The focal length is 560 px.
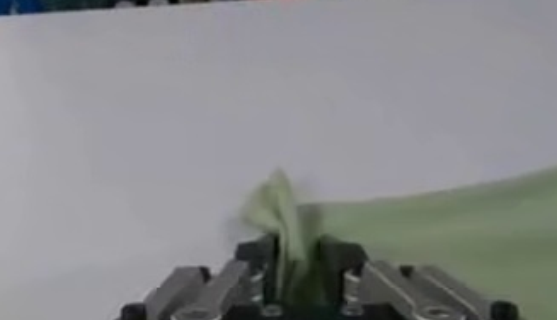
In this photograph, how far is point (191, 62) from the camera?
37.2cm

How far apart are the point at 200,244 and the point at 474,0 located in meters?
0.31

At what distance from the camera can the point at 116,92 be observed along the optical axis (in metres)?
0.34

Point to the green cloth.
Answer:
(290, 244)

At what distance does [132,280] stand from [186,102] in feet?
0.43

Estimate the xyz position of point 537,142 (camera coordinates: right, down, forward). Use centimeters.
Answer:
(13.7, -1.0, 30.1)

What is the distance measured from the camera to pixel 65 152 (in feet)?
0.98

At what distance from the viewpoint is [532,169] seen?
11.17 inches

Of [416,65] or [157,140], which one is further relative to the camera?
[416,65]

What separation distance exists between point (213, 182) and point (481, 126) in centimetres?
15.1

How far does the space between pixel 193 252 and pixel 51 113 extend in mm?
144

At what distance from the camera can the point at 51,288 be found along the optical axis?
0.757 feet

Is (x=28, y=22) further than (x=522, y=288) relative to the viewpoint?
Yes

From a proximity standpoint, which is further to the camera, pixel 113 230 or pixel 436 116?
pixel 436 116

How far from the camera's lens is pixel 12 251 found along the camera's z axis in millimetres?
246

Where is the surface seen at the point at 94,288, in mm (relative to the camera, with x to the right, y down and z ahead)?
(-75, 52, 231)

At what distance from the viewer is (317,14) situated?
1.383 feet

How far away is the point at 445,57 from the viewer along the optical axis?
371mm
